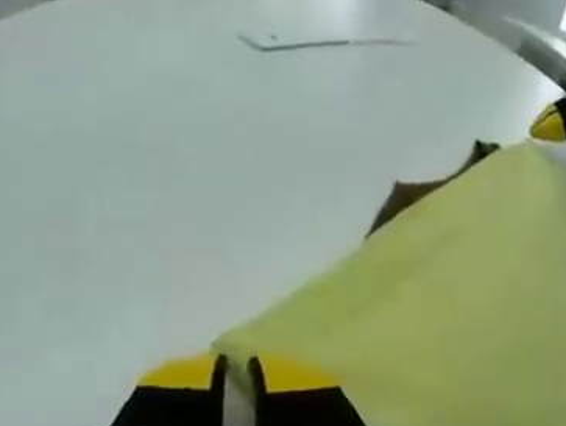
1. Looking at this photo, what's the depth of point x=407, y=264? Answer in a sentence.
Its depth is about 15.8 cm.
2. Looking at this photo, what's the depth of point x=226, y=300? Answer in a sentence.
Its depth is about 14.2 cm.
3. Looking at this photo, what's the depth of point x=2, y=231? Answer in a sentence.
Its depth is about 14.2 cm.
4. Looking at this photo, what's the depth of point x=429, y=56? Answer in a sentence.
Its depth is about 40.5 cm.
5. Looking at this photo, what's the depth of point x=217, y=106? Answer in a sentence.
Its depth is about 24.0 cm.
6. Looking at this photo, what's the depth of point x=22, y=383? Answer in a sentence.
Its depth is about 9.6 cm.
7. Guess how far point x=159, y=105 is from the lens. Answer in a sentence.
Point x=159, y=105 sits about 23.6 cm away.
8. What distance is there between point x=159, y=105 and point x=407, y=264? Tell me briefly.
roughly 20.7 cm
